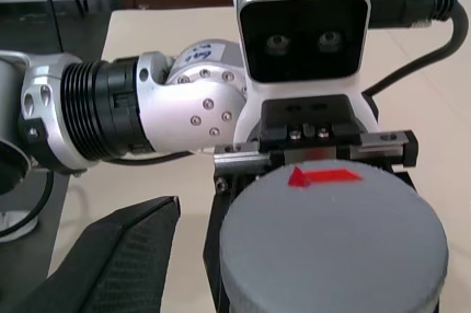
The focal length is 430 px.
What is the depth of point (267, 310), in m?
0.075
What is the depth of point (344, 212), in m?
0.095
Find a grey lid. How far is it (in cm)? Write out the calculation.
Pixel: (335, 265)
Edge pixels: (220, 258), (447, 258)
Size in pixels = 447 - 220 = 227 px
Real size ≈ 4.6 cm
Depth = focal length · real size / size in pixels = 430 · 4.6 / 227 = 8.7 cm
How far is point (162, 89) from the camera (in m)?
0.223
